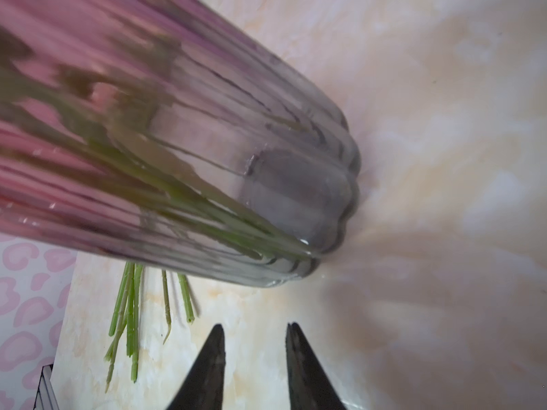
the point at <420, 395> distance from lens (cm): 9
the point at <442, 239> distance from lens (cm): 10
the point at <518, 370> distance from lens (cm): 8
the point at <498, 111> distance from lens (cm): 9
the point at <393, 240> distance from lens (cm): 11
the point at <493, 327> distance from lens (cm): 8
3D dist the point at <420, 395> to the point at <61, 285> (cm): 72
